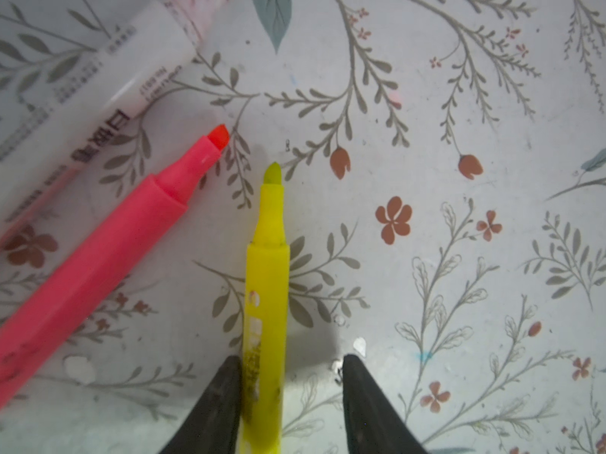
- camera depth of the yellow pen at [266, 282] (meters): 0.08
- pixel [173, 418] vs pixel [484, 306] nearer camera: pixel [173, 418]
- pixel [318, 392] vs pixel [593, 413] farther: pixel [593, 413]
- range to pixel [34, 263] (meters): 0.08
